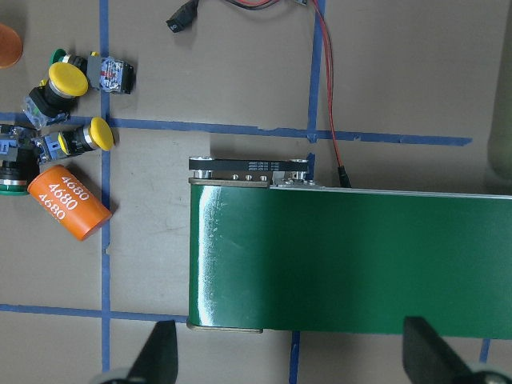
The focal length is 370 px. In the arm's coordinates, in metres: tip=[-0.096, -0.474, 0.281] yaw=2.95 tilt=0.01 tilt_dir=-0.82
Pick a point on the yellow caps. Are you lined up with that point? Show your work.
Yellow caps: at (68, 78)
Going straight down, the gripper lands at: (274, 228)
Offset right in the picture ≈ -0.204 m
Offset up in the picture ≈ 0.154 m
Picture right, in the arm's axes = (cos(yaw), sin(yaw)) = (cos(2.95), sin(2.95)) = (-0.982, 0.190)
Picture up, in the arm's axes = (-sin(yaw), cos(yaw)) = (-0.190, -0.982)
Move = offset right × picture right + offset up × picture up = -0.204 × (-0.982, 0.190) + 0.154 × (-0.190, -0.982) = (0.171, -0.190) m
Goal = tip + move = (-0.096, -0.474) + (0.171, -0.190) = (0.075, -0.664) m
Distance to move = √(0.171² + (-0.190)²) = 0.256 m
Lined up (within 0.02 m)? 0.256 ≥ 0.02, so no
